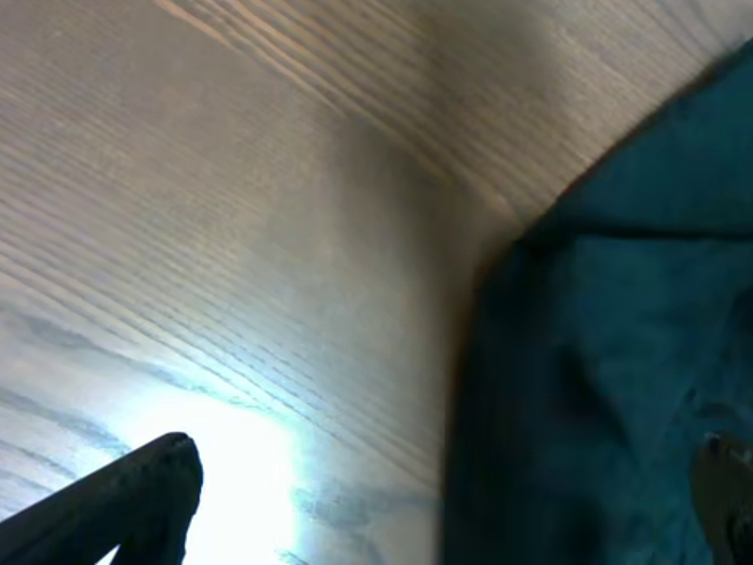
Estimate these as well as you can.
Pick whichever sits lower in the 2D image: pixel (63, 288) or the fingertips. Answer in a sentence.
The fingertips are lower in the 2D image.

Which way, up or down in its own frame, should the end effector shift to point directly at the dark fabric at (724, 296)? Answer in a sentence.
Move down.

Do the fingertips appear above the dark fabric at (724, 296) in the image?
No.

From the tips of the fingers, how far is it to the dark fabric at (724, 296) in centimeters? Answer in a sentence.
The dark fabric at (724, 296) is 37.8 centimeters away.

